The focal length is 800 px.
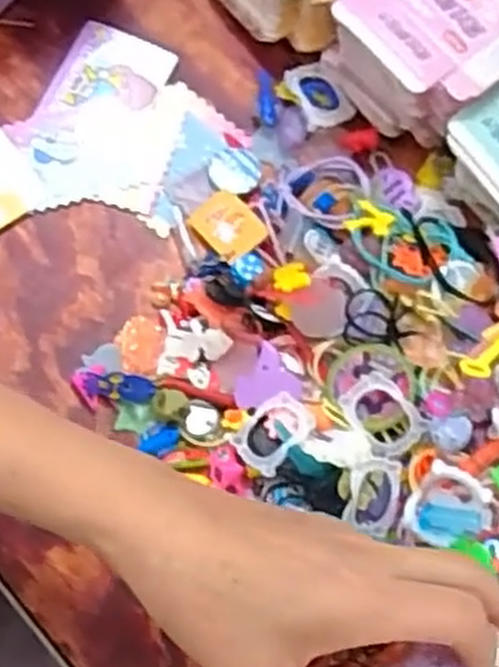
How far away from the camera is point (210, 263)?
0.479 m

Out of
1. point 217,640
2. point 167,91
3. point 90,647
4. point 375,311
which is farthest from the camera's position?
point 167,91

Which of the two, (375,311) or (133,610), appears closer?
(133,610)

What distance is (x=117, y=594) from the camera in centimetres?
40.9

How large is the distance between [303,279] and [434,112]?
0.125 m

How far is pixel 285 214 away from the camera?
19.13 inches

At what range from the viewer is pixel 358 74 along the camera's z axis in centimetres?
52.1

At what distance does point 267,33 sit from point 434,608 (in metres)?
0.377

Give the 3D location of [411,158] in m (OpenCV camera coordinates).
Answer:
(0.095, -0.103, 0.527)

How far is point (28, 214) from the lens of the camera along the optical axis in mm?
477

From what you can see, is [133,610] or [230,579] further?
[133,610]

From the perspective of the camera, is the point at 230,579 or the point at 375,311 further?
the point at 375,311

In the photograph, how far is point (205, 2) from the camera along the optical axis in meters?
0.548

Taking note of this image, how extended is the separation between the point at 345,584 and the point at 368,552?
1.8cm

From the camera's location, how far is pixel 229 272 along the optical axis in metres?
0.476

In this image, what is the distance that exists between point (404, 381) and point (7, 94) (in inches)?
11.72

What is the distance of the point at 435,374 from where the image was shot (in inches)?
17.19

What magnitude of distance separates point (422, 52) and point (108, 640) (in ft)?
1.187

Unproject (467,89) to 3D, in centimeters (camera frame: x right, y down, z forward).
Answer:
(11.4, -12.8, 47.8)

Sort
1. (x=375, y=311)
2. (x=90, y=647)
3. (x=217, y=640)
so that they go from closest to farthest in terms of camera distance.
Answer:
(x=217, y=640) < (x=90, y=647) < (x=375, y=311)

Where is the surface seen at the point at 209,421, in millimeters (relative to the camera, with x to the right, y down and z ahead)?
(-24, 51, 450)

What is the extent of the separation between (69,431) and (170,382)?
135mm

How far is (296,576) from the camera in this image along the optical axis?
0.938 feet
